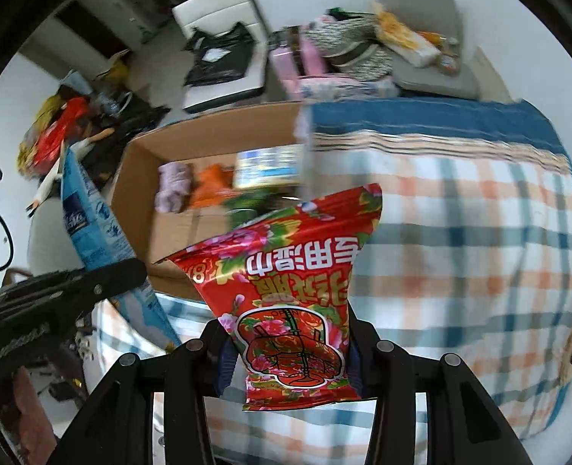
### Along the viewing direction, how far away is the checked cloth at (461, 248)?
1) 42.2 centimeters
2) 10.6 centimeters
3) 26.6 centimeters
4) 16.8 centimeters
3

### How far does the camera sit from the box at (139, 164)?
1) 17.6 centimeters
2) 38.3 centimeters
2

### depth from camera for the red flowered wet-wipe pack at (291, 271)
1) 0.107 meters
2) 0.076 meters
2

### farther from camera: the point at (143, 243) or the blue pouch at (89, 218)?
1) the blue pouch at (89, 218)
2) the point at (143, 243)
2

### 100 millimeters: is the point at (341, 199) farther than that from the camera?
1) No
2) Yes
1

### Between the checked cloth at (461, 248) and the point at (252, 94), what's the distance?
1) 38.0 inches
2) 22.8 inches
1

